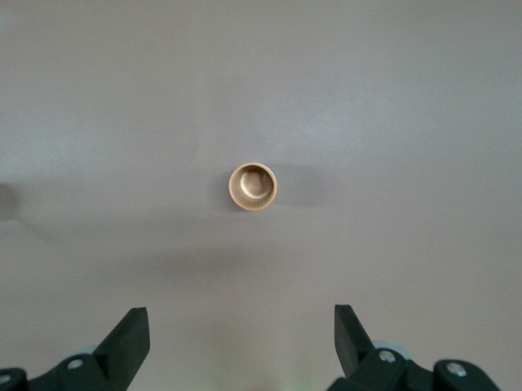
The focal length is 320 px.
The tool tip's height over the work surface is 49 cm.
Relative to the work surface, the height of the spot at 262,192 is 2 cm.
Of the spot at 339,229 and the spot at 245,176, the spot at 245,176 is higher.
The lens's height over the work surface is 65 cm.
